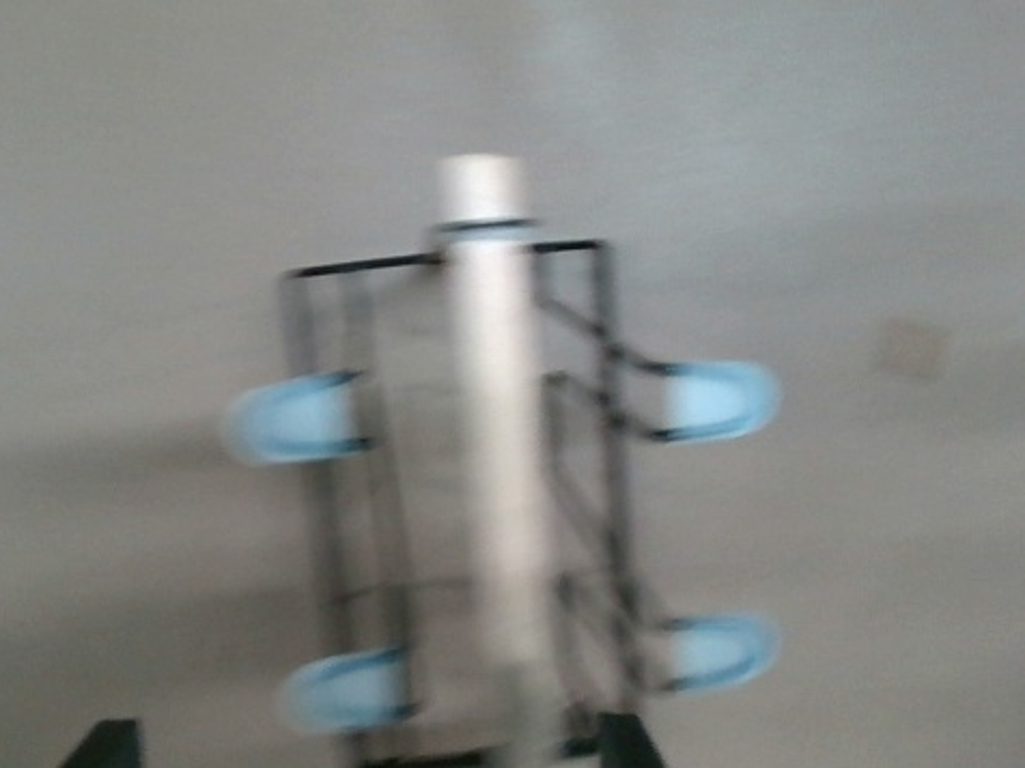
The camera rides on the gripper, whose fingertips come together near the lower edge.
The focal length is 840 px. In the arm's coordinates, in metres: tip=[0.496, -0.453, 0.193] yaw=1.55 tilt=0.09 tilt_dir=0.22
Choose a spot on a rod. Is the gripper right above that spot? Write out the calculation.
Rod: pixel (485, 457)
Going straight down, the gripper lands at: (393, 487)
Offset right in the image: about 0.027 m
Offset up in the image: about 0.045 m
Image right, in the arm's axes = (cos(yaw), sin(yaw)) = (cos(1.55), sin(1.55)) = (0.021, 1.000)
Image up, in the arm's axes = (-sin(yaw), cos(yaw)) = (-1.000, 0.021)
Move = offset right * image right + offset up * image up = 0.027 * (0.021, 1.000) + 0.045 * (-1.000, 0.021) = (-0.044, 0.028) m
Target = tip + move = (0.496, -0.453) + (-0.044, 0.028) = (0.452, -0.425) m
Distance to move = sqrt((-0.044)^2 + 0.028^2) = 0.052 m
Lined up (within 0.02 m)? 0.052 >= 0.02, so no
